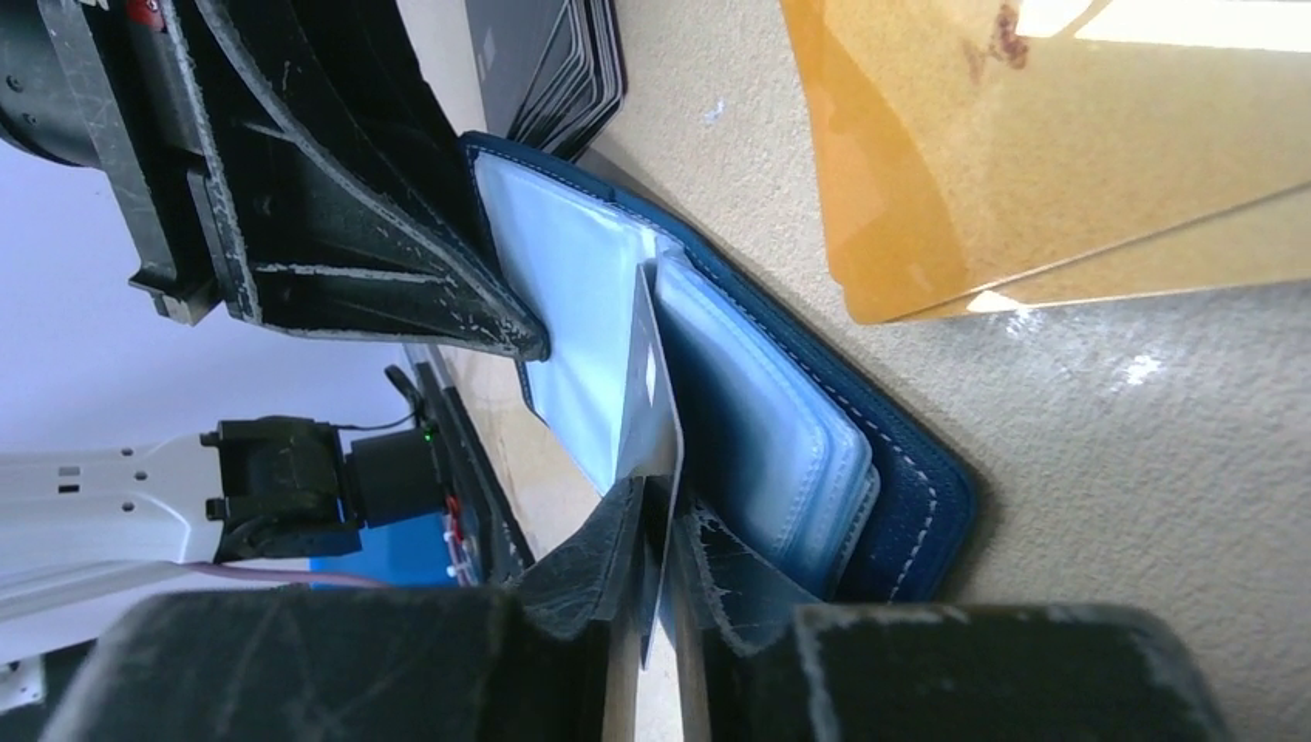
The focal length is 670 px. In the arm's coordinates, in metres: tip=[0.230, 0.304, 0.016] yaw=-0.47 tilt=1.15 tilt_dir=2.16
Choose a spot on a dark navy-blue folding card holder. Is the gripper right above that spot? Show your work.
Dark navy-blue folding card holder: pixel (909, 466)
Spot straight below the gripper: (708, 486)
Offset right in the picture ≈ 0.059 m
Offset up in the picture ≈ 0.033 m
Picture right, in the arm's axes = (cos(yaw), sin(yaw)) = (cos(-0.47), sin(-0.47)) = (0.892, -0.453)
Picture up, in the arm's axes = (-sin(yaw), cos(yaw)) = (0.453, 0.892)
Move = offset right × picture right + offset up × picture up = 0.059 × (0.892, -0.453) + 0.033 × (0.453, 0.892) = (0.068, 0.003) m
Goal = tip + move = (0.230, 0.304) + (0.068, 0.003) = (0.298, 0.307) m
Distance to move = √(0.068² + 0.003²) = 0.068 m
Lined up (within 0.02 m)? 0.068 ≥ 0.02, so no
